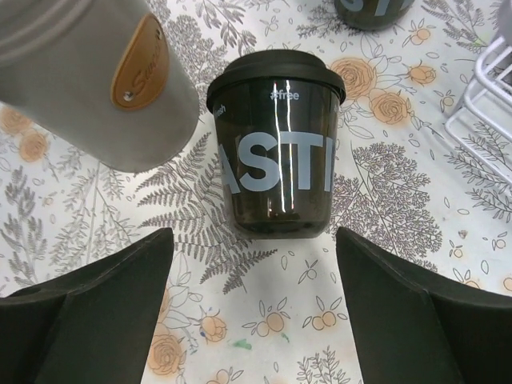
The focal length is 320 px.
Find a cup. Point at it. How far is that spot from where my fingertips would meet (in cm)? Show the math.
Where the fingertips would meet: at (253, 236), depth ≈ 14.9 cm
Cup: at (274, 102), depth ≈ 17.0 cm
Ahead = object depth - fingertip depth = 17.0 - 14.9 = 2.1 cm
Right of the fingertips ≈ 1.1 cm
Down from the fingertips ≈ -7.0 cm
Straight-line distance = √(ahead² + right² + down²) = √(2.1² + 1.1² + (-7.0)²) = 7.4 cm
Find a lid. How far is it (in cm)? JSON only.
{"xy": [274, 63], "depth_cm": 17.1}
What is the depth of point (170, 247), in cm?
14.8
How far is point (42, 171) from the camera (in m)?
0.27
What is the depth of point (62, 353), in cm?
6.6
